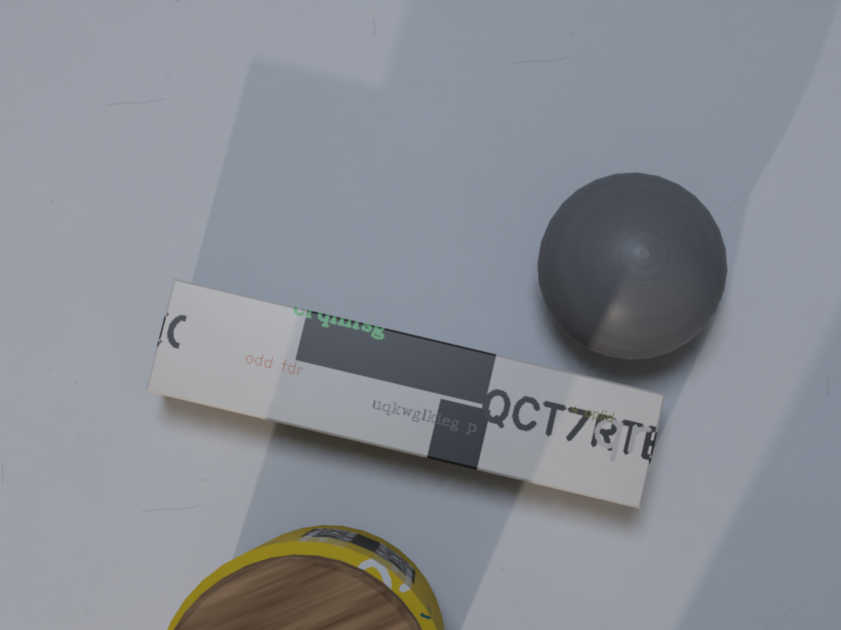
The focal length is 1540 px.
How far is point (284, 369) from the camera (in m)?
0.543
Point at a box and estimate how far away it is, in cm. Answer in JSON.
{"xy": [406, 393], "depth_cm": 54.2}
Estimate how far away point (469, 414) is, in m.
0.542
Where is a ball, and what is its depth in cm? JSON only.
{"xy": [632, 266], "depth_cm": 51.6}
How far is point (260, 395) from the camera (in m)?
0.543
